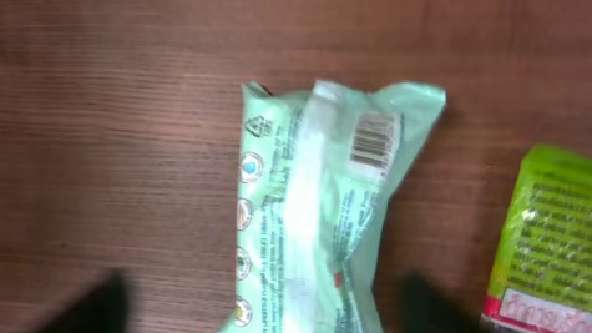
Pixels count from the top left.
fingertips to the green packet at (x=573, y=306) = 13 centimetres
